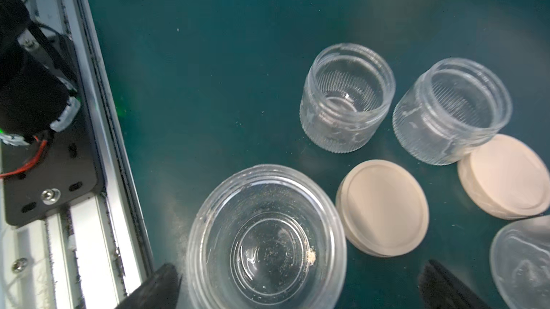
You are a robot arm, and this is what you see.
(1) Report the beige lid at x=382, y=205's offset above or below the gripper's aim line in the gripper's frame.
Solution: For the arm to point straight at the beige lid at x=382, y=205, its up/down shift in gripper coordinates is 0.057 m down.
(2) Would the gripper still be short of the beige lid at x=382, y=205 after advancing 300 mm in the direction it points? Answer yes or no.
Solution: no
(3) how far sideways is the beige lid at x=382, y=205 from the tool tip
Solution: For the beige lid at x=382, y=205: 0.079 m to the right.
